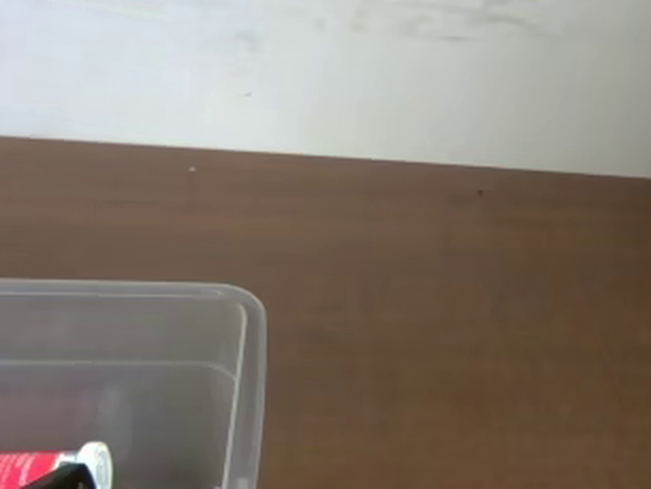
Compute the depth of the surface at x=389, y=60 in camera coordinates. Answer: 58 centimeters
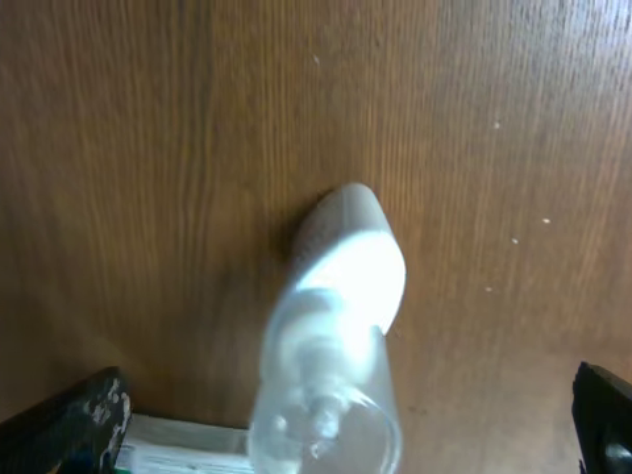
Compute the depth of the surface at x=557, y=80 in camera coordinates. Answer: 19 centimeters
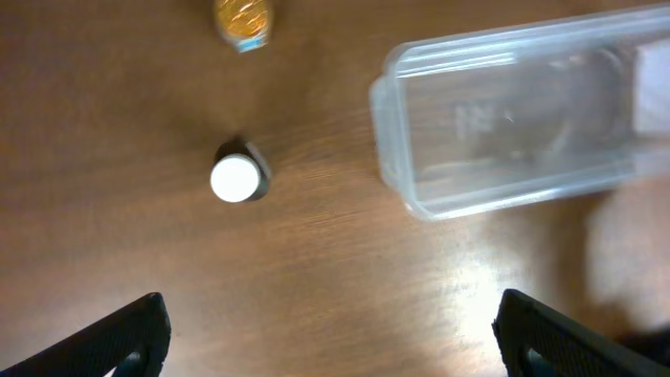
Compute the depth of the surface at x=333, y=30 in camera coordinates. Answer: 33 centimeters
